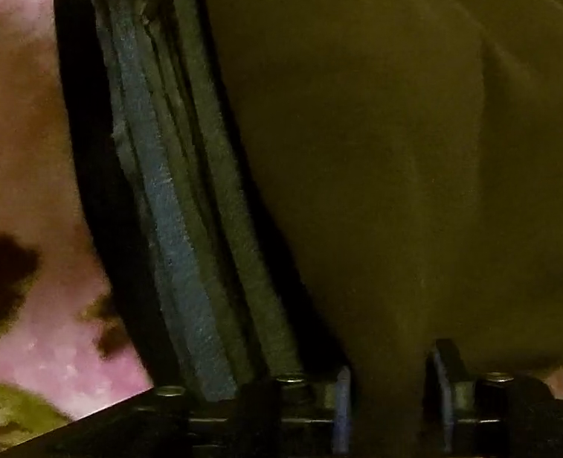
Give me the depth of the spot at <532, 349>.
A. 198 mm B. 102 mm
A.
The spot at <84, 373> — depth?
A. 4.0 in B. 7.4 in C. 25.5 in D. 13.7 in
B.
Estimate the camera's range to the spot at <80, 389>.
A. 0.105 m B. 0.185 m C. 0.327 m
B.
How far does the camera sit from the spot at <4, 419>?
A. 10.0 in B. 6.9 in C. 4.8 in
B.
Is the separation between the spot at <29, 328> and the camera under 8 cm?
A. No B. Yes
A.
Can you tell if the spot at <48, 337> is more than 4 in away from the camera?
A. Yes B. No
A.
